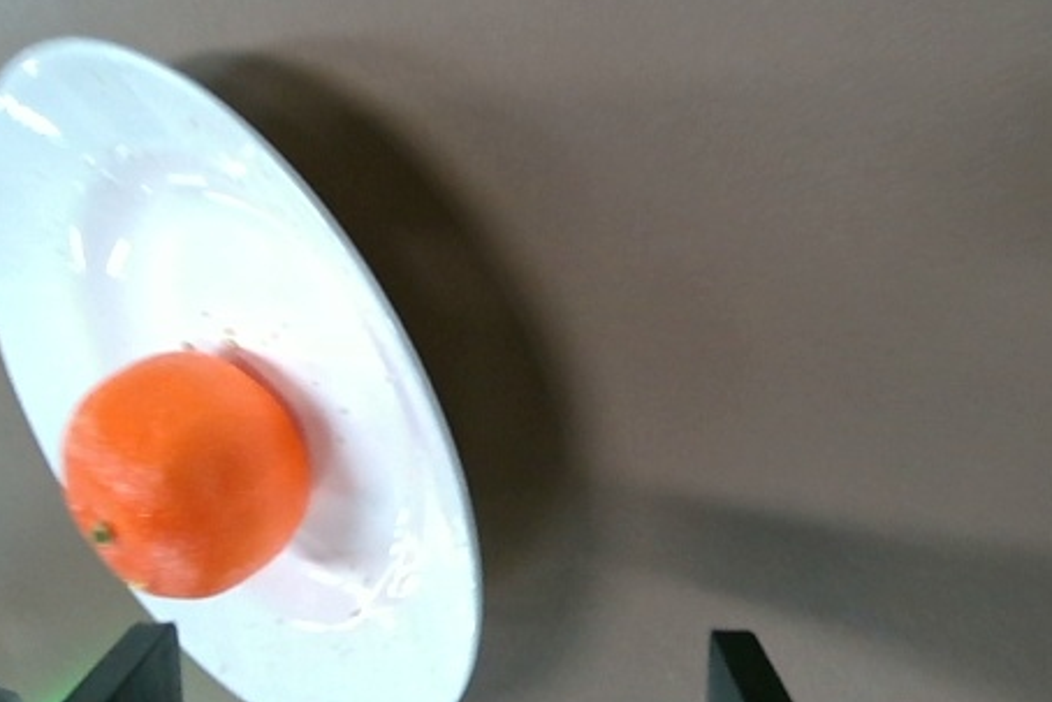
Question: Is the orange at pixel (x=184, y=452) slimmer than 1.6 inches?
Answer: Nope.

Question: For the orange at pixel (x=184, y=452) to reach the plate at pixel (x=142, y=225), which vertical direction in the image does it need to move?
Answer: Up.

